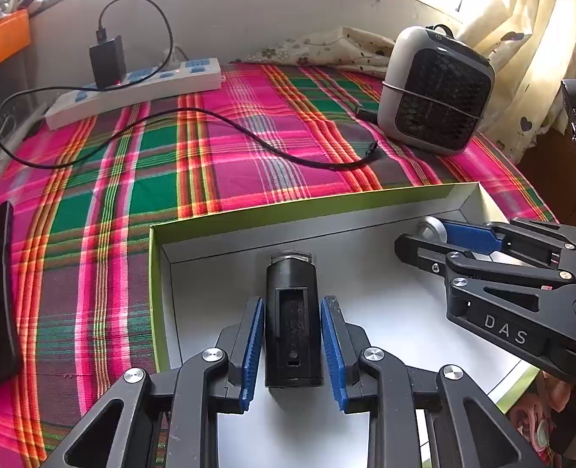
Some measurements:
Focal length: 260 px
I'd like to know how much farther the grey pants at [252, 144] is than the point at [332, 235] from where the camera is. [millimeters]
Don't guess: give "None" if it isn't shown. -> None
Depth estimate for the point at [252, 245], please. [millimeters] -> 151 mm.
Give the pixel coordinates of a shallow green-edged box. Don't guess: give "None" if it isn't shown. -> [292, 209]
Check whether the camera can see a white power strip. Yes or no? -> Yes.
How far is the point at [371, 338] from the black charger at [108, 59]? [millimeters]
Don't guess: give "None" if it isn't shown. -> 392 mm.
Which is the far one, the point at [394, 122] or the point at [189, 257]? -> The point at [394, 122].
